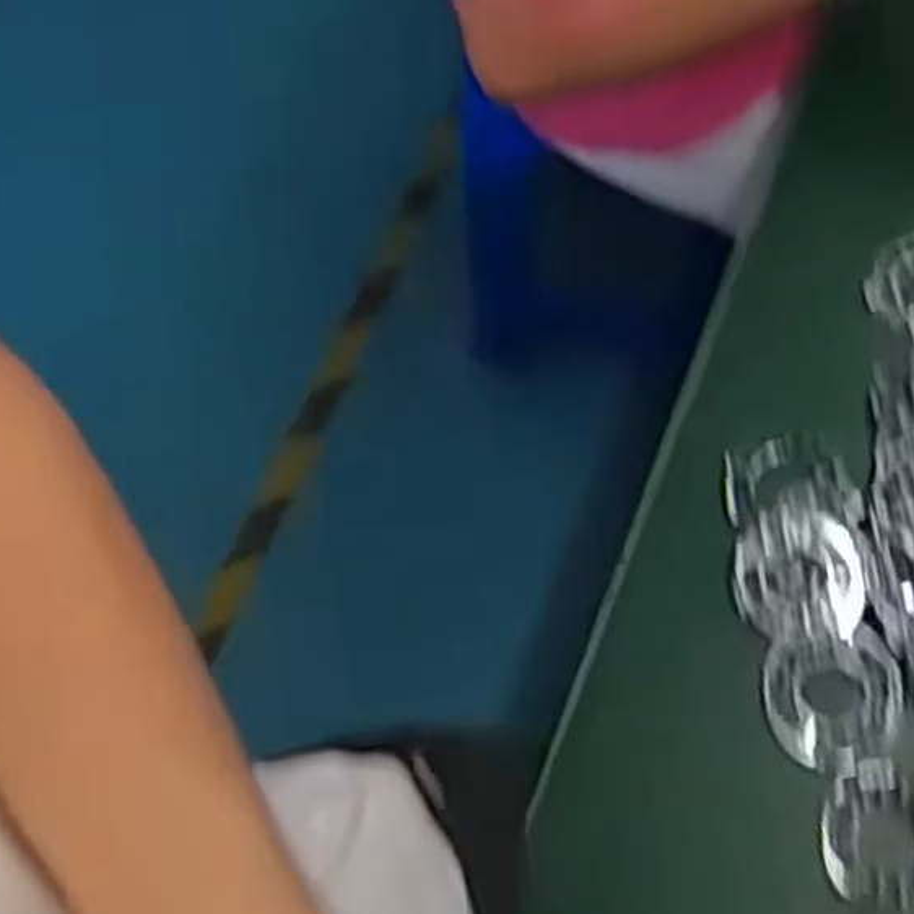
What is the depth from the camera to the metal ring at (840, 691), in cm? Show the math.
Edges: (829, 639), (829, 772)
Real size parallel to the image plane ~ 6.0 cm
Apparent size = 772 - 639 = 133 px
Focal length ~ 1270 px
Distance from the camera = focal length * real size / apparent size = 1270 * 6.0 / 133 = 57.3 cm
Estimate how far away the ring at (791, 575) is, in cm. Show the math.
Edges: (731, 575), (864, 575)
Real size parallel to the image plane ~ 6.2 cm
Apparent size = 864 - 731 = 133 px
Distance from the camera = focal length * real size / apparent size = 1270 * 6.2 / 133 = 59.2 cm
